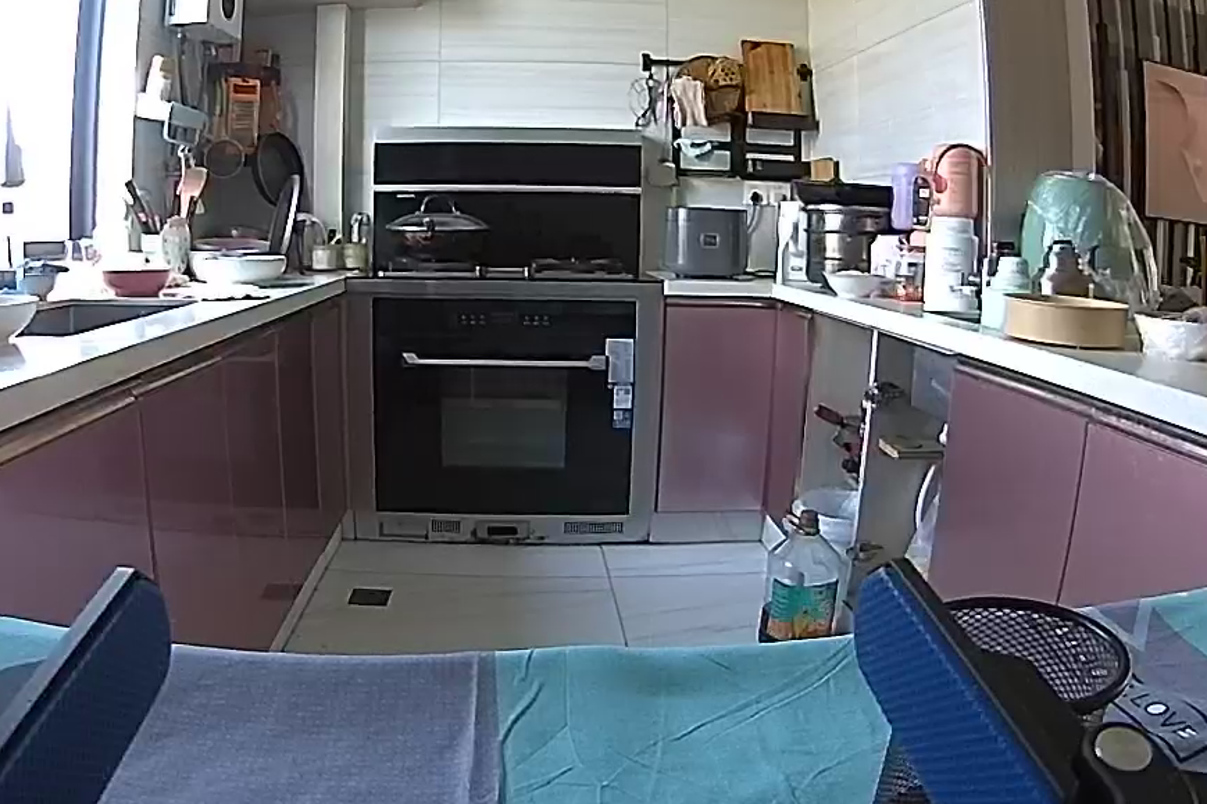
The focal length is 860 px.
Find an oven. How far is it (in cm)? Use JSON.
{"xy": [499, 402], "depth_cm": 238.6}
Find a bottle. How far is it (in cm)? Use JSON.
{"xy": [807, 571], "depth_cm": 171.3}
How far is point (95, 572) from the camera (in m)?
0.851
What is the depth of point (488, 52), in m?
2.775
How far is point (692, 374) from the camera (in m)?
2.356
